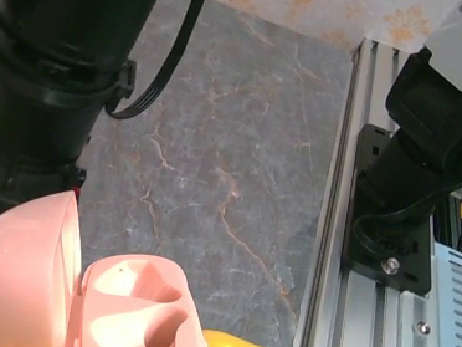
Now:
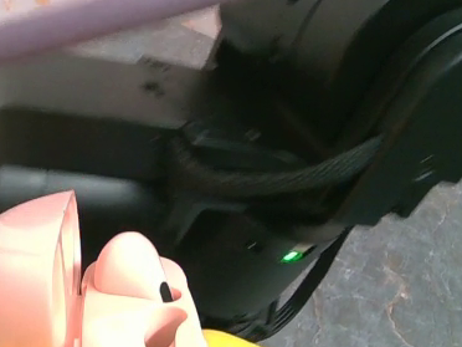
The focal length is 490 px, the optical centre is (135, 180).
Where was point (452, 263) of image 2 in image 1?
[276, 152]
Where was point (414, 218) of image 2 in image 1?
[241, 112]
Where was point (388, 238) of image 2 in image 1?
[218, 137]
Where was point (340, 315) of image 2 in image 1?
[178, 226]
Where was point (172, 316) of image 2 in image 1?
moved
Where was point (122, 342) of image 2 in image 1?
moved
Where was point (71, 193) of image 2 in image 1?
moved
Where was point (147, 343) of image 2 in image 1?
moved
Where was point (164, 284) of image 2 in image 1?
moved
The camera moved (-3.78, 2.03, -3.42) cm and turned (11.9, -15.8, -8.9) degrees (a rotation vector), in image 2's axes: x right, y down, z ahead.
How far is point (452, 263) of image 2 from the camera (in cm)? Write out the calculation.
Match in image 1: (276, 152)
Lens distortion: small
Corrected for the turn = (276, 152) rotated by (-11.9, 15.8, 8.9) degrees = (438, 295)
Parallax in y = 295 - 263 = 32 px
Pixels from centre = 295 - 180 = 115 px
Depth = (focal length * move down - pixels from centre * move ahead) / parallax = (490 * 2.03 - 115 * (-3.42)) / 32 = (994.7 - (-393.3)) / 32 = 1388 / 32 = 43.4 cm
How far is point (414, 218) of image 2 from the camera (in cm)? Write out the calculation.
Match in image 1: (241, 112)
Lens distortion: small
Corrected for the turn = (241, 112) rotated by (-11.9, 15.8, 8.9) degrees = (397, 243)
Parallax in y = 243 - 218 = 25 px
Pixels from centre = 243 - 180 = 63 px
Depth = (focal length * move down - pixels from centre * move ahead) / parallax = (490 * 2.03 - 63 * (-3.42)) / 25 = (994.7 - (-215.46)) / 25 = 1210.16 / 25 = 48.4 cm
